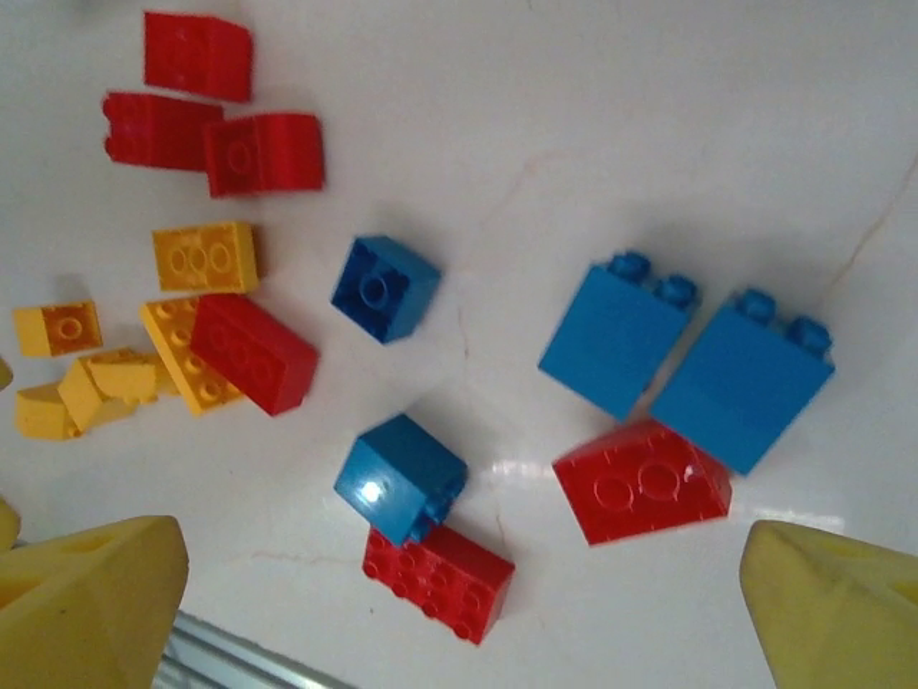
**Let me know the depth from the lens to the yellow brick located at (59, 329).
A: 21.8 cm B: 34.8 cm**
B: 34.8 cm

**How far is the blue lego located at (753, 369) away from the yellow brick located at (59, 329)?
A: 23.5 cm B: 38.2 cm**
B: 38.2 cm

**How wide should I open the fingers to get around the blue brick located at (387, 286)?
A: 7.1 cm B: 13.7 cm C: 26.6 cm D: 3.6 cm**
D: 3.6 cm

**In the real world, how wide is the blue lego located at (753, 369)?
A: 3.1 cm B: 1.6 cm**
A: 3.1 cm

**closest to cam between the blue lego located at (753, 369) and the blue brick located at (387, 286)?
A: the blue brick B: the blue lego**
B: the blue lego

